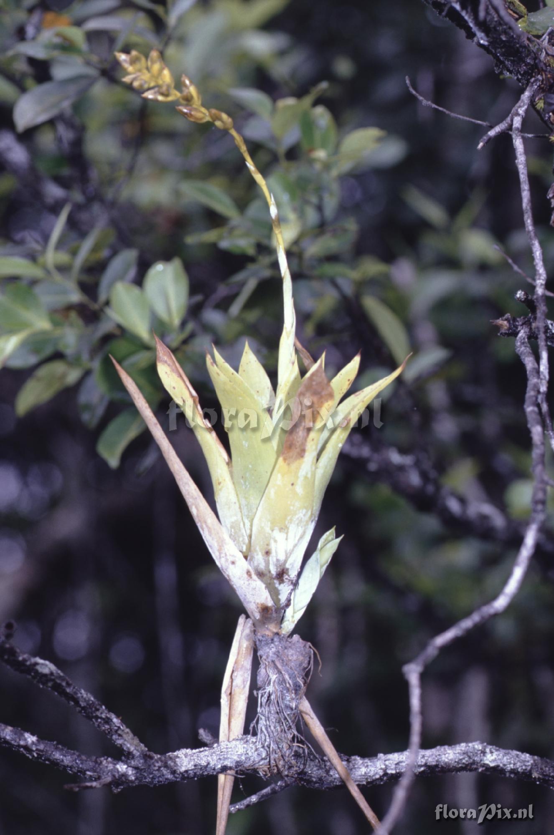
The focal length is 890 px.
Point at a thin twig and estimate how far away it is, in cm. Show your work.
Location: (461, 117)
Endpoints: (407, 88), (546, 137)
Apparent size = √((546 − 407)² + (137 − 88)²) = 147 px
True size ≈ 10.7 cm
Distance from the camera = focal length × true size ÷ apparent size = 890 × 10.7 ÷ 147 = 64.8 cm
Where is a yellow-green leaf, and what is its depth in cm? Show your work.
Location: (209, 522)
Endpoints: (114, 362), (272, 628)
Apparent size = √((272 − 114)² + (628 − 362)²) = 309 px
True size ≈ 20.5 cm
Distance from the camera = focal length × true size ÷ apparent size = 890 × 20.5 ÷ 309 = 59.0 cm
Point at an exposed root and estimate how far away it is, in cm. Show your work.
Location: (282, 699)
Endpoints: (280, 773), (282, 634)
Apparent size = √((282 − 280)² + (773 − 634)²) = 139 px
True size ≈ 9.1 cm
Distance from the camera = focal length × true size ÷ apparent size = 890 × 9.1 ÷ 139 = 58.3 cm
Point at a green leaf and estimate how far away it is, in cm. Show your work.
Location: (310, 579)
Endpoints: (283, 633), (334, 528)
Apparent size = √((334 − 283)² + (633 − 528)²) = 117 px
True size ≈ 8.0 cm
Distance from the camera = focal length × true size ÷ apparent size = 890 × 8.0 ÷ 117 = 60.9 cm
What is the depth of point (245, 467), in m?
0.596
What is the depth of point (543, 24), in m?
0.608
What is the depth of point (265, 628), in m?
0.602
